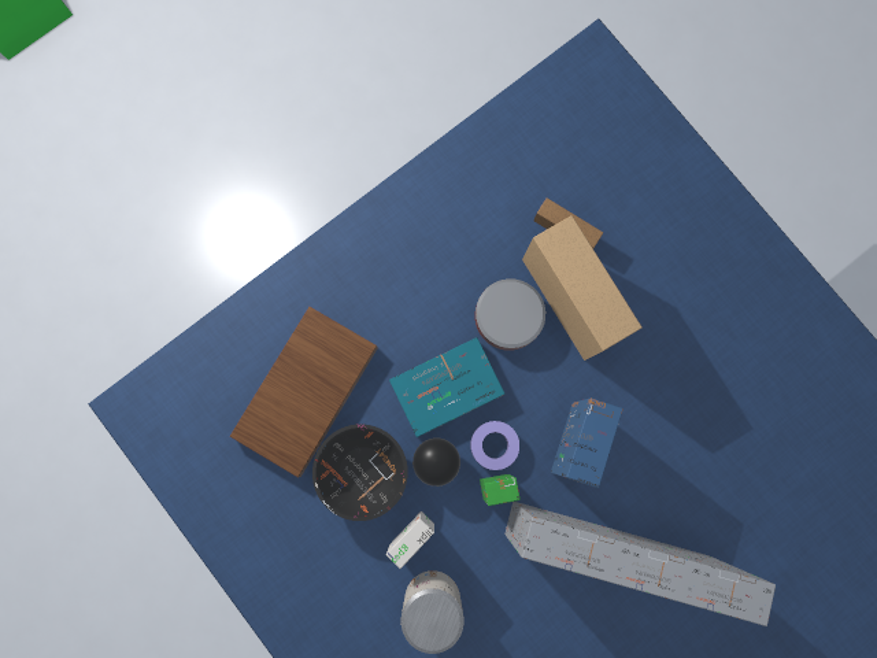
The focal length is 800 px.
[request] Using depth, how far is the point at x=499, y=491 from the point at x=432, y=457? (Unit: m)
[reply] 0.092
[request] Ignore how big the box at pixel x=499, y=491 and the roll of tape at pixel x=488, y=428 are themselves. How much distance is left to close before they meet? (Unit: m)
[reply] 0.008
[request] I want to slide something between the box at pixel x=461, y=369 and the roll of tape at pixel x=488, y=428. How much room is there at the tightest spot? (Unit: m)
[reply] 0.021
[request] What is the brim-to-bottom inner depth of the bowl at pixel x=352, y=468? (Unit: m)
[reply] 0.041
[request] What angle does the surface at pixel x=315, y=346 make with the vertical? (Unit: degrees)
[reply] 90
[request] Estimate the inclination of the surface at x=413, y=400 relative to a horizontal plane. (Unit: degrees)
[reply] 0
